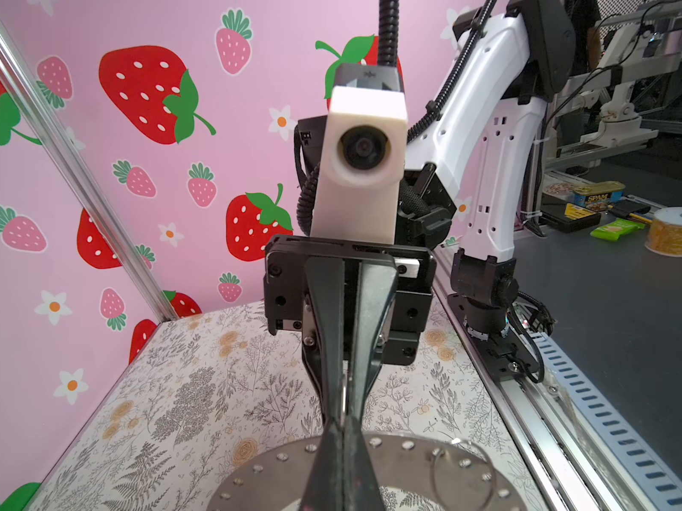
(1) The spot at (x=285, y=327) — depth (cm)? No need to be exact.
Solution: approx. 18cm
(2) How far is the spot at (x=23, y=304) beyond the spot at (x=622, y=475) as seen from the camera (cm)? No need to be exact.
Solution: approx. 22cm
(3) What's the depth of the spot at (x=41, y=325) in this frame (cm)? No need to be exact.
Solution: approx. 53cm
